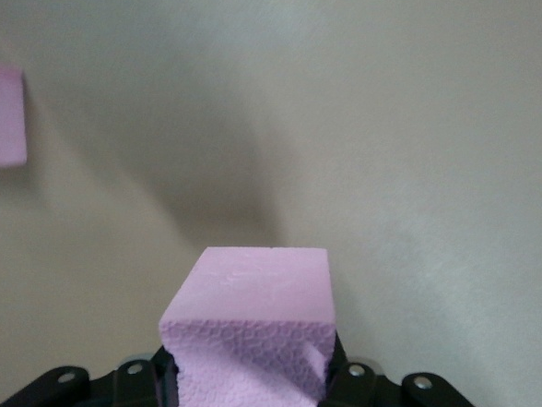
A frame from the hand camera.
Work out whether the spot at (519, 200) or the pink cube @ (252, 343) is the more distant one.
spot at (519, 200)

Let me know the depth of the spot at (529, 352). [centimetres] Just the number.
26.0

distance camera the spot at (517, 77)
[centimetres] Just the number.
22.3

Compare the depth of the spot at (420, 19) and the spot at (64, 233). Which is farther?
spot at (64, 233)

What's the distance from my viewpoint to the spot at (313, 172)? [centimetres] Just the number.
24.8

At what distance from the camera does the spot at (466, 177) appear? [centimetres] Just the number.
23.9

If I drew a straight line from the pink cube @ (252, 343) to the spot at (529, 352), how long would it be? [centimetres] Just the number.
25.7

